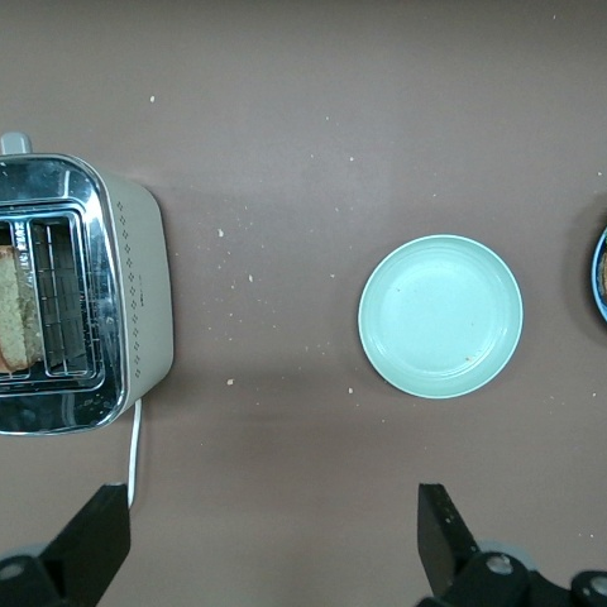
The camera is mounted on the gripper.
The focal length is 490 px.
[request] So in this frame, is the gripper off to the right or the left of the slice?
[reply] right
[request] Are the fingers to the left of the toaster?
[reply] nope
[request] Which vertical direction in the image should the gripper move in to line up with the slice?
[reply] up
